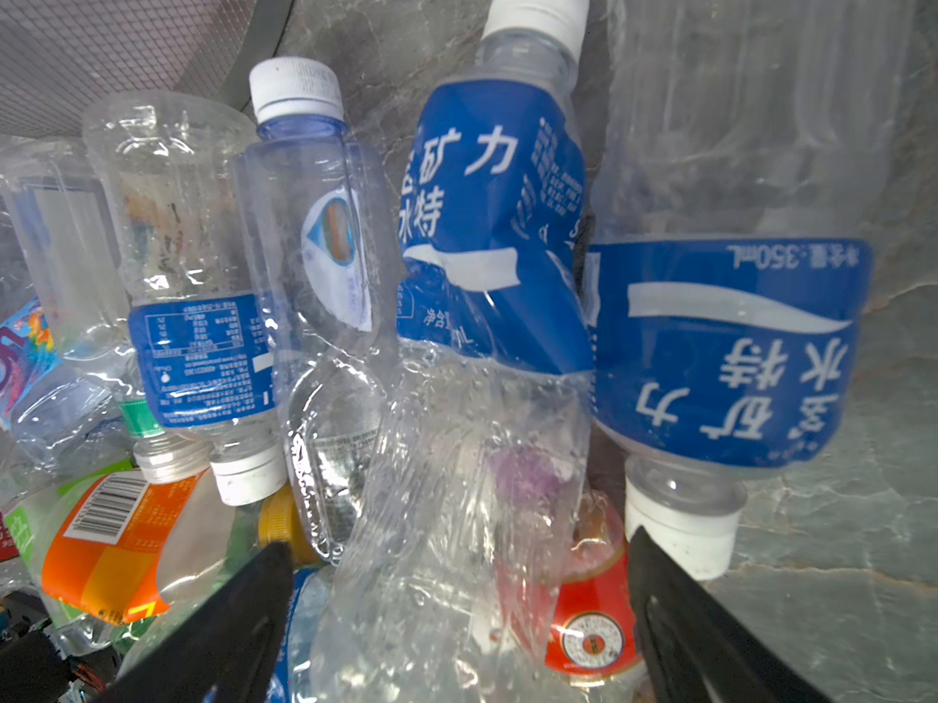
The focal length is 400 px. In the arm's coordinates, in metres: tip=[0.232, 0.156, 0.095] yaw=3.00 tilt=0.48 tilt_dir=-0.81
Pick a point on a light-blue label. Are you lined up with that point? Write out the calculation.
Light-blue label: pixel (721, 323)
Where the gripper would land: (529, 428)
Error right in the image ≈ 0.053 m
Error up in the image ≈ 0.054 m
Image right, in the arm's axes = (cos(yaw), sin(yaw)) = (cos(3.00), sin(3.00)) = (-0.990, 0.141)
Image up, in the arm's axes = (-sin(yaw), cos(yaw)) = (-0.141, -0.990)
Move = error right × image right + error up × image up = 0.053 × (-0.990, 0.141) + 0.054 × (-0.141, -0.990) = (-0.060, -0.046) m
New position = tip + move = (0.232, 0.156) + (-0.060, -0.046) = (0.172, 0.110) m
Length of the move = √((-0.060)² + (-0.046)²) = 0.076 m
Lined up (within 0.02 m)? 0.076 ≥ 0.02, so no
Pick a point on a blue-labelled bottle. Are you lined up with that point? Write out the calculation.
Blue-labelled bottle: pixel (729, 269)
Where the gripper would land: (529, 428)
Error right in the image ≈ 0.053 m
Error up in the image ≈ 0.065 m
Image right, in the arm's axes = (cos(yaw), sin(yaw)) = (cos(3.00), sin(3.00)) = (-0.990, 0.141)
Image up, in the arm's axes = (-sin(yaw), cos(yaw)) = (-0.141, -0.990)
Move = error right × image right + error up × image up = 0.053 × (-0.990, 0.141) + 0.065 × (-0.141, -0.990) = (-0.062, -0.057) m
New position = tip + move = (0.232, 0.156) + (-0.062, -0.057) = (0.170, 0.099) m
Length of the move = √((-0.062)² + (-0.057)²) = 0.084 m
Lined up (within 0.02 m)? 0.084 ≥ 0.02, so no
